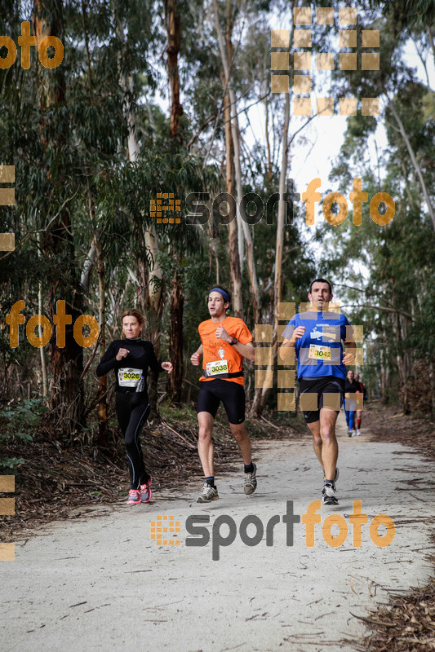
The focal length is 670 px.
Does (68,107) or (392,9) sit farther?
(392,9)

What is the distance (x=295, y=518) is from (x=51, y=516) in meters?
2.04

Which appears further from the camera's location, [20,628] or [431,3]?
[431,3]

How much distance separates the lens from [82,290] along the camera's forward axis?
29.2ft

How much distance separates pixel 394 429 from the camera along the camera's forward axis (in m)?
20.0

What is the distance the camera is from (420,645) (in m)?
2.77

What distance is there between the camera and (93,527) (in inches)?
201

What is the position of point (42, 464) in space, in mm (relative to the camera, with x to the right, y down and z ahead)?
(-1847, 1463, 7094)

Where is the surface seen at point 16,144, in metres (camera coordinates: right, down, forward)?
(-2.69, -2.43, 8.99)

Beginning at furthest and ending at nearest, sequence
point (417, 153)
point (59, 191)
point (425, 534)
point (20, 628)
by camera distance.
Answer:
point (417, 153) → point (59, 191) → point (425, 534) → point (20, 628)

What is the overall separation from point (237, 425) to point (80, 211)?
5.94 metres

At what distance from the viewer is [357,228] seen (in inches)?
1267

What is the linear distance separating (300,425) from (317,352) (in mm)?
14905

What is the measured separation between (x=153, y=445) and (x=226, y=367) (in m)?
3.88

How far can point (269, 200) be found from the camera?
823 inches

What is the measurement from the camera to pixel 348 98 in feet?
69.8

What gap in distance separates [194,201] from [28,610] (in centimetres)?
807

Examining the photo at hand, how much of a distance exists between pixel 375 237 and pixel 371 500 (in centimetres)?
2030

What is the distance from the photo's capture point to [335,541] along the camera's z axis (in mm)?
4383

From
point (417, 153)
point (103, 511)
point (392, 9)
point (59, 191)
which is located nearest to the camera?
point (103, 511)

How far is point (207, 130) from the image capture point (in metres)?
20.2

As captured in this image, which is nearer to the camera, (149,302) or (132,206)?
(132,206)

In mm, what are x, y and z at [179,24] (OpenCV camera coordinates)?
(-877, -6898, 15344)
